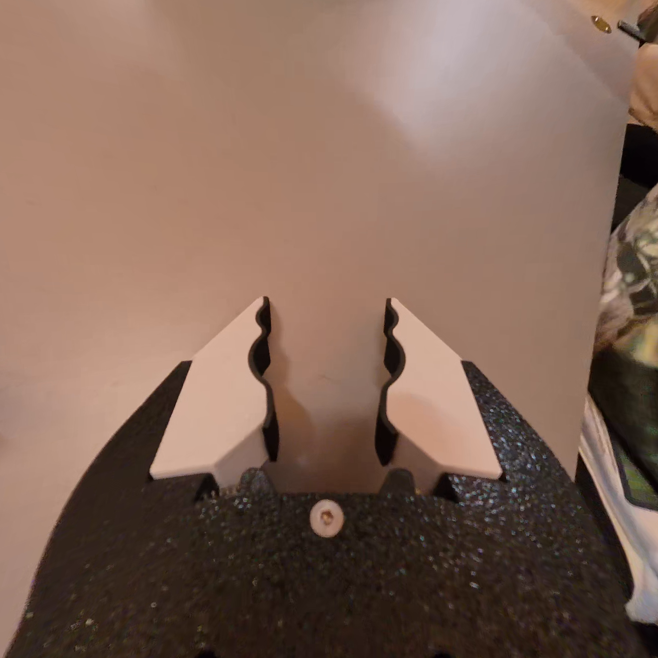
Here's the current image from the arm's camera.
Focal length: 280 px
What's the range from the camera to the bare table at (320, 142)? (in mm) 199 mm
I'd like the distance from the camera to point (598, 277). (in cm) 22.4 cm
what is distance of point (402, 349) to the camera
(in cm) 9.8 cm
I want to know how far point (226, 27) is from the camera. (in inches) 8.3 in
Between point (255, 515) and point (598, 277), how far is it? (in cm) 29.9 cm
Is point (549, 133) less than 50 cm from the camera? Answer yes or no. Yes
